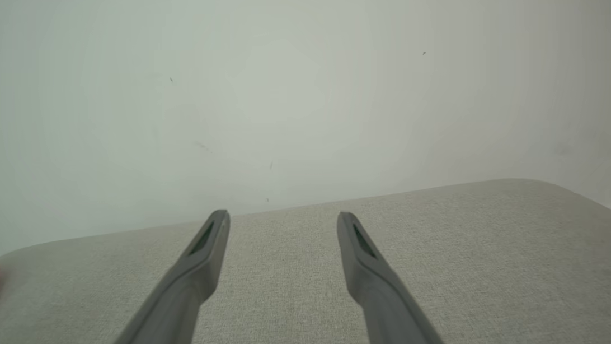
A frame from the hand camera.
Query: If I'm looking through this camera, how far away is pixel (180, 128) in cm? Tell me briefly.
Result: 67.6 cm from the camera.
Query: does the camera sit more than 20 cm from pixel (181, 297)
Result: No.
Query: How far apart, point to point, are pixel (473, 110) and pixel (478, 23) in cm? Tell me briefly.
Result: Roughly 18.2 cm in a straight line.
